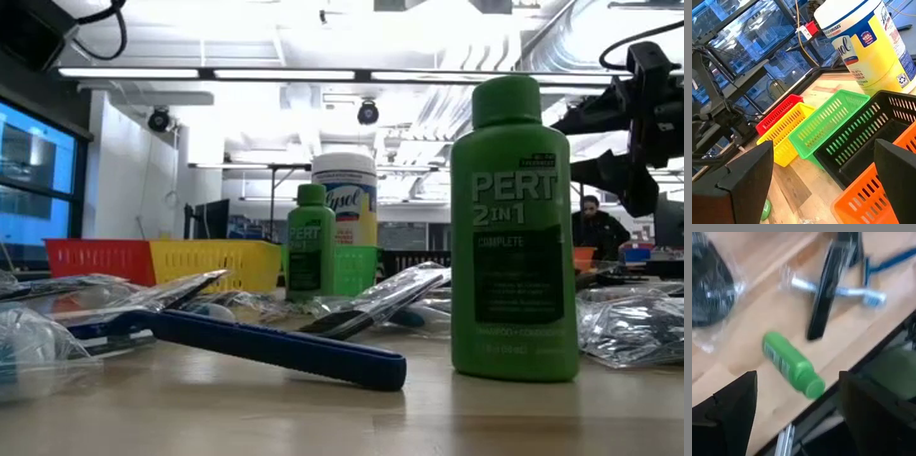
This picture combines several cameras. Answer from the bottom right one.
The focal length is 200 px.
The green bottle at 793,365 is at a depth of 20 cm.
The width of the green bottle at 793,365 is 3 cm.
